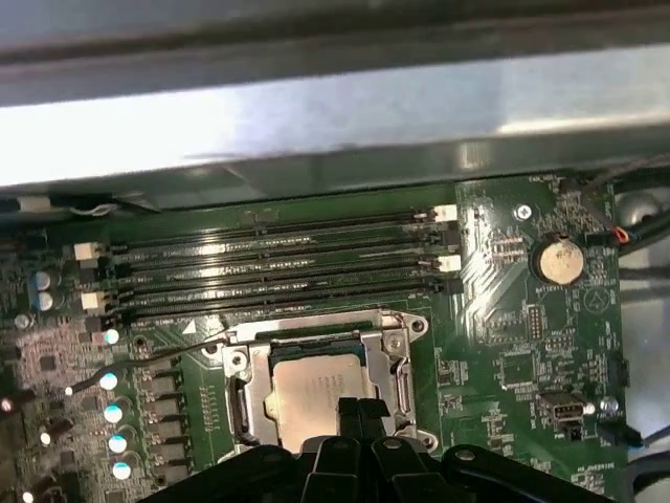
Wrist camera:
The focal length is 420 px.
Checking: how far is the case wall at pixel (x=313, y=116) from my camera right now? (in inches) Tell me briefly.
The distance from the camera to the case wall at pixel (x=313, y=116) is 1.4 inches.
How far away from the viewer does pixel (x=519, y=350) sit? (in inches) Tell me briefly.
In camera coordinates, pixel (x=519, y=350) has a depth of 7.7 inches.
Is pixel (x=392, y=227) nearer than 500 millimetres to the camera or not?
Yep.
